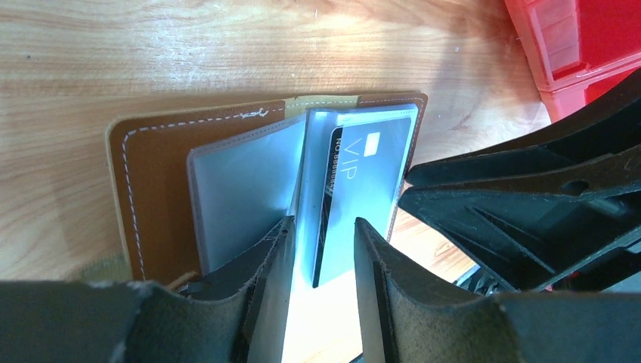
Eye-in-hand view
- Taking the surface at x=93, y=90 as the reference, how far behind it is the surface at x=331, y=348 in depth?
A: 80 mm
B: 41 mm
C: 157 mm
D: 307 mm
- C
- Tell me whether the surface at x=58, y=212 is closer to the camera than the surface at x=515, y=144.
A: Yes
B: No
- A
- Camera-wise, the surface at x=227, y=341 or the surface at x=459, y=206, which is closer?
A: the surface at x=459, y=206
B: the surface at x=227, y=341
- B
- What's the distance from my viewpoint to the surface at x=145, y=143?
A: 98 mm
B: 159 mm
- A
